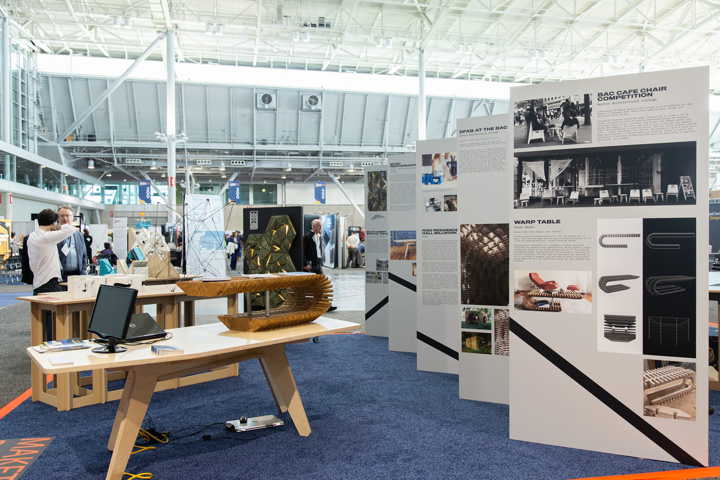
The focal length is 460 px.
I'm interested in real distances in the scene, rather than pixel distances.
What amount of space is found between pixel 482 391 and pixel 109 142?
1902cm

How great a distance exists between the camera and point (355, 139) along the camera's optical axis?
20016 millimetres

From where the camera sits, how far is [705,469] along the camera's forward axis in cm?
248

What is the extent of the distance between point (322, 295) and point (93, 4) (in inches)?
587

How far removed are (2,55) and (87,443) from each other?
48.5 ft

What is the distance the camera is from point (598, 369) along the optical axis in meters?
2.69

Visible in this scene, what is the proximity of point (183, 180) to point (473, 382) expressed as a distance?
23.3 m

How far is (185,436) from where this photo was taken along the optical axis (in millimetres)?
2930

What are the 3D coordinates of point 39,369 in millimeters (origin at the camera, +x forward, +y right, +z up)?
(3527, -2437, -986)

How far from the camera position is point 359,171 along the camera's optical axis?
2311 centimetres

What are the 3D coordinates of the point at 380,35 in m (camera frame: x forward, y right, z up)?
(15.02, 0.67, 6.63)

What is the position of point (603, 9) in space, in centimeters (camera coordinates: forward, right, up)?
(1366, 717, 677)

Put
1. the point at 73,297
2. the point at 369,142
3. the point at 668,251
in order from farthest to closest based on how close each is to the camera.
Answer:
the point at 369,142 > the point at 73,297 > the point at 668,251

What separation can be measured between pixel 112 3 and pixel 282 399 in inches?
569

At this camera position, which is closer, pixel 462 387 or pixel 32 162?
pixel 462 387

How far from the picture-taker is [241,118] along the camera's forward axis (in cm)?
1858

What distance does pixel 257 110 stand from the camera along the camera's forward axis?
18422mm

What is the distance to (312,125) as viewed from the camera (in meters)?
19.2

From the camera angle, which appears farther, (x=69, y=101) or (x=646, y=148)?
(x=69, y=101)

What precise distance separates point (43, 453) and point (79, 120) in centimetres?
1699

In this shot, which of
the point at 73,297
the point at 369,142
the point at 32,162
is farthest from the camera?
the point at 369,142

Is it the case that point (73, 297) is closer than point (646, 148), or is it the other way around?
point (646, 148)

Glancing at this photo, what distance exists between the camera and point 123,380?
13.9 feet
